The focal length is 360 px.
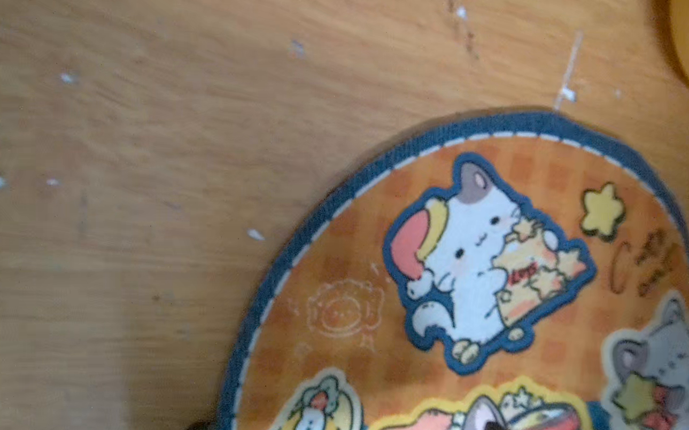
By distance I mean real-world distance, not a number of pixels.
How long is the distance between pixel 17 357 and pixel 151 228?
1.58 inches

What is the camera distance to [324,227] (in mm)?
93

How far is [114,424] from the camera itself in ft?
0.278

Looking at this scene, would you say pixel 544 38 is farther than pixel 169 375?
Yes

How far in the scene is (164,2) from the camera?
8.2 centimetres

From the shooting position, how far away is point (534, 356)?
0.115 m

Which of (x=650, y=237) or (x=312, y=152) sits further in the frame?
(x=650, y=237)

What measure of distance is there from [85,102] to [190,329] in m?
0.055

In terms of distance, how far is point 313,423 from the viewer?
0.095 m

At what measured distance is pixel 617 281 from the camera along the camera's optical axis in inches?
4.80

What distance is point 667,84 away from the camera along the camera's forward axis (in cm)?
13.0

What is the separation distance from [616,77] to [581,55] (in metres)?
0.016

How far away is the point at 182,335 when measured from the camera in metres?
0.088

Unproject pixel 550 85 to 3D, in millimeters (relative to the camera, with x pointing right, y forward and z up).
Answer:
(63, 115, 37)

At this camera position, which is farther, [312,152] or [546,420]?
[546,420]

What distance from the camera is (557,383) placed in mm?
117

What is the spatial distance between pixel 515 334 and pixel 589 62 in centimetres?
8.4

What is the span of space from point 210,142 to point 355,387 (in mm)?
72

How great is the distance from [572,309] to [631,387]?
0.122 feet

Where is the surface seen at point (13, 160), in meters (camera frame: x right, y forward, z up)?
(-0.071, 0.075, 0.011)

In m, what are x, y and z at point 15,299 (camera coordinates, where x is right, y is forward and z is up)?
(-0.074, 0.077, -0.018)
